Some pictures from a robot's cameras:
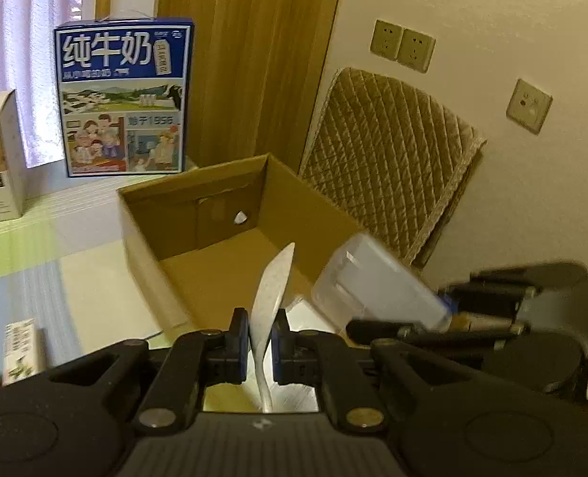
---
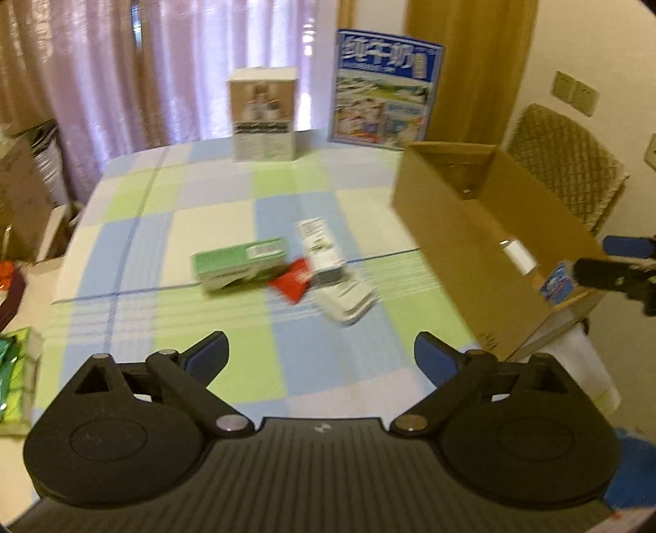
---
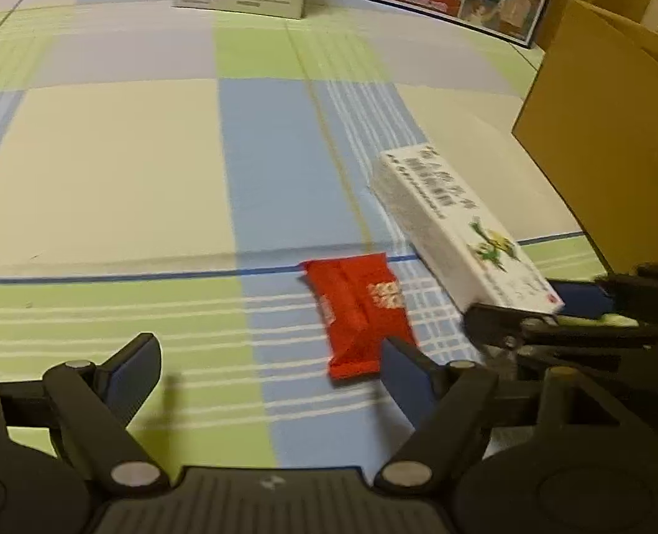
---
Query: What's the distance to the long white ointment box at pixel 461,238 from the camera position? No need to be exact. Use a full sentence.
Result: Looking through the camera, the long white ointment box at pixel 461,238 is about 21 cm away.
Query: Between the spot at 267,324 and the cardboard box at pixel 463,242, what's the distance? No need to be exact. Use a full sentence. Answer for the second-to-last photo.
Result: distance from the spot at 267,324 to the cardboard box at pixel 463,242 is roughly 26 cm
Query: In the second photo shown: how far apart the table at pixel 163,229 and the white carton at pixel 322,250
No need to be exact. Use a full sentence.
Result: The segment joining the table at pixel 163,229 and the white carton at pixel 322,250 has a length of 27 cm.
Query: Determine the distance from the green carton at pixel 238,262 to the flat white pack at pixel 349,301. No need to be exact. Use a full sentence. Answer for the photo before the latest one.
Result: The Euclidean distance from the green carton at pixel 238,262 to the flat white pack at pixel 349,301 measures 14 cm.
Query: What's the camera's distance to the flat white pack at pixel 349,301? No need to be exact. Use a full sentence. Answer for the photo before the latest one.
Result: The flat white pack at pixel 349,301 sits 35 cm from the camera.
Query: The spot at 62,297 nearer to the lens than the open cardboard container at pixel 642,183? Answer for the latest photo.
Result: Yep.
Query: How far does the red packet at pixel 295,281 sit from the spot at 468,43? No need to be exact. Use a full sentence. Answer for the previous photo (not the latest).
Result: Measured in 3D, the distance from the spot at 468,43 to the red packet at pixel 295,281 is 82 cm.
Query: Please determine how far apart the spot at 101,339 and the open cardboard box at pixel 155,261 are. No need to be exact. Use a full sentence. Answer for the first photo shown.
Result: Going straight from the spot at 101,339 to the open cardboard box at pixel 155,261 covers 15 cm.
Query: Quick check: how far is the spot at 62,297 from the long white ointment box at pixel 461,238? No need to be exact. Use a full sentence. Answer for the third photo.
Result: The spot at 62,297 and the long white ointment box at pixel 461,238 sit about 18 cm from each other.
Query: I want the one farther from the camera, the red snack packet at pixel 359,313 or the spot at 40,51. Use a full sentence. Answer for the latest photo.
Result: Comparing the red snack packet at pixel 359,313 with the spot at 40,51, the object at greater depth is the spot at 40,51.
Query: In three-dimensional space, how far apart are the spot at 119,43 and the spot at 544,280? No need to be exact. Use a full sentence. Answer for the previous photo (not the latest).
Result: The Euclidean distance from the spot at 119,43 to the spot at 544,280 measures 167 cm.
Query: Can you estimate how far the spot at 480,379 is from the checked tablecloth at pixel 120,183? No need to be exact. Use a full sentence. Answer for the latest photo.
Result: The distance separating the checked tablecloth at pixel 120,183 and the spot at 480,379 is roughly 21 cm.
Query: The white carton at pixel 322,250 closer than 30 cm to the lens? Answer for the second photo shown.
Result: Nope.
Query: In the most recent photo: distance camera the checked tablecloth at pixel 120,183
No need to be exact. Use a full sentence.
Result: From where the picture was taken, the checked tablecloth at pixel 120,183 is about 23 cm away.
